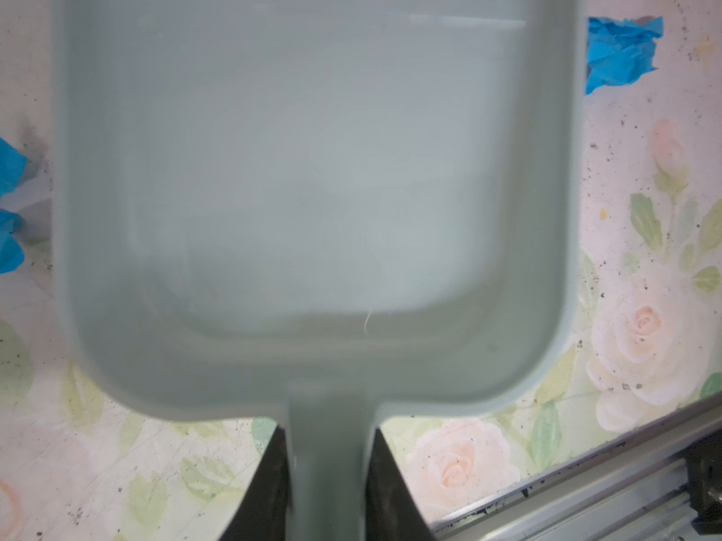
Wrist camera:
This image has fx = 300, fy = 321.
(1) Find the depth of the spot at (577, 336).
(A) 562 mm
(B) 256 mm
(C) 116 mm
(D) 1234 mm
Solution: B
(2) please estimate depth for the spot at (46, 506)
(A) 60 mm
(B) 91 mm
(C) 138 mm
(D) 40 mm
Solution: C
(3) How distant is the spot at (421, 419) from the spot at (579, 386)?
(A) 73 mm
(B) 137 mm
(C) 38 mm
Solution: B
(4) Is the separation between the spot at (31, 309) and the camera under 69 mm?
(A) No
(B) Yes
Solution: A
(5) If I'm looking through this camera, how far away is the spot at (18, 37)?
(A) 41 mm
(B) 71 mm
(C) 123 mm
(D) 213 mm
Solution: C
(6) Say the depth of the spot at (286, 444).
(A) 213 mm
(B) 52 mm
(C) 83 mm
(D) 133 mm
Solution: C
